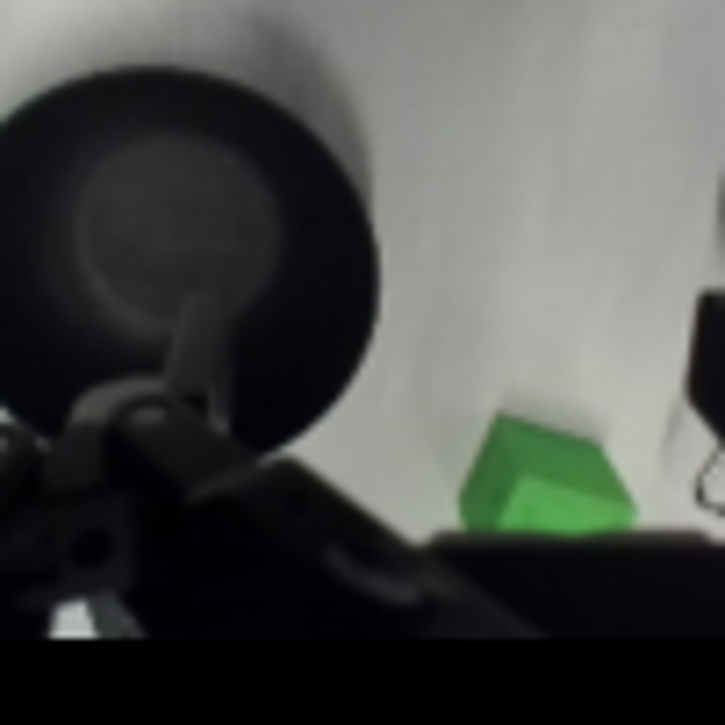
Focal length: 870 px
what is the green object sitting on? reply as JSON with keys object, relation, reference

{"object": "green object", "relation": "on", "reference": "light grey surface"}

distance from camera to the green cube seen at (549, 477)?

41.6 centimeters

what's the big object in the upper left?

a black bowl

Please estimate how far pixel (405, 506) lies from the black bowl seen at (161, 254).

18.5 centimeters

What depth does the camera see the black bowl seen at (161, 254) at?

40.0 centimeters

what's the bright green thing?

a cube

